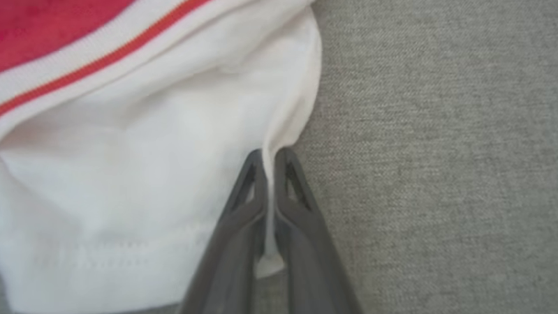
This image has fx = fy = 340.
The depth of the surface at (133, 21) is 101 mm.
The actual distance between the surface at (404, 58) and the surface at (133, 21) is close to 91 mm.
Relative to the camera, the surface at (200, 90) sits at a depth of 109 mm.
